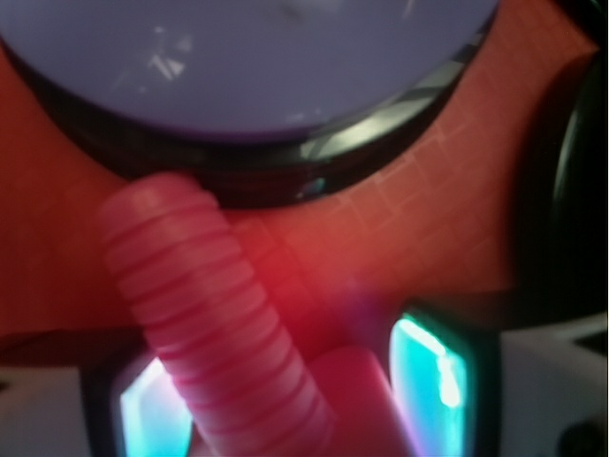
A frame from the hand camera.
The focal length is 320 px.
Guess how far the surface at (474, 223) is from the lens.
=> 66 millimetres
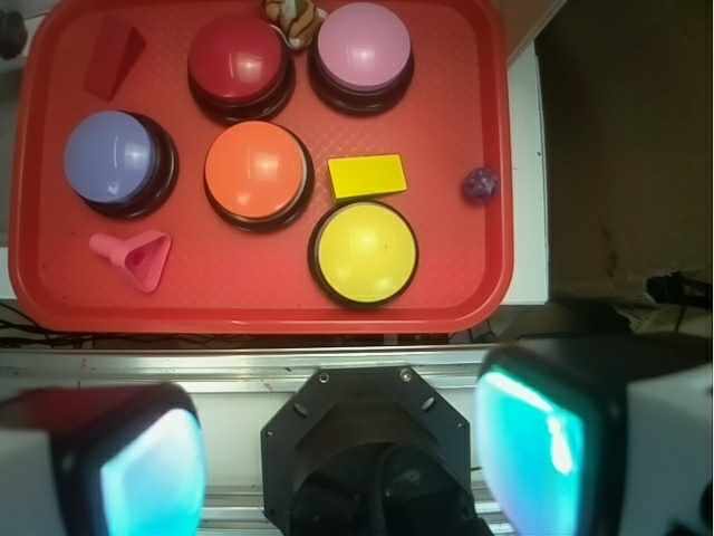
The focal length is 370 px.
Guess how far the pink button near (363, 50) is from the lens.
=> 264 millimetres
